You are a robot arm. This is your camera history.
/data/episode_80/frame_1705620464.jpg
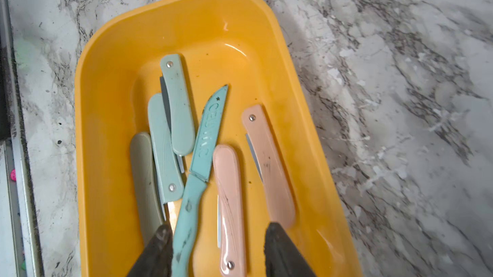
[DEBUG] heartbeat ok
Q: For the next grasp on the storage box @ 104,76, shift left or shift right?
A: left
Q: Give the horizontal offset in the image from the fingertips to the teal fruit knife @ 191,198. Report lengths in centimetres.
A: 2.0 cm left
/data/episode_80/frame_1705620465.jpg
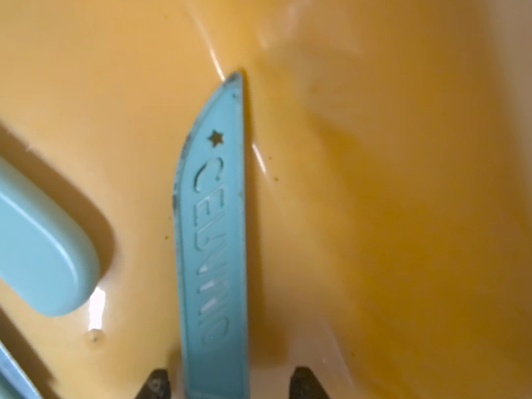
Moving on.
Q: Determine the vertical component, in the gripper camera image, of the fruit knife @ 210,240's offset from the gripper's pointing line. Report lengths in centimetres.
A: 4.1 cm up
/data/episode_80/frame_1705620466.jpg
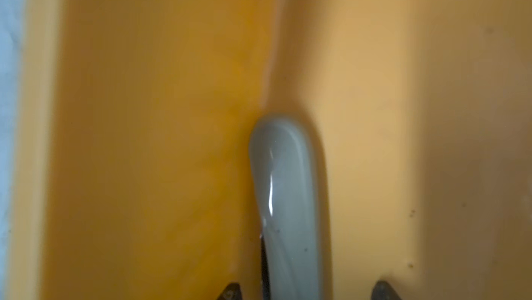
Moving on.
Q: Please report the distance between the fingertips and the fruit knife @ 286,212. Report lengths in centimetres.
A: ~3.2 cm
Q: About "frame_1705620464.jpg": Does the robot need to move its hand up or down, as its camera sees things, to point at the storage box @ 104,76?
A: up
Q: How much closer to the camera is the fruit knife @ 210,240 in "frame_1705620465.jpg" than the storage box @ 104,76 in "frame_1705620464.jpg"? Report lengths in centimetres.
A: 12.1 cm
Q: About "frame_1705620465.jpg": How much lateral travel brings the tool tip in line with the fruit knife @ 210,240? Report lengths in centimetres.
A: 0.4 cm left
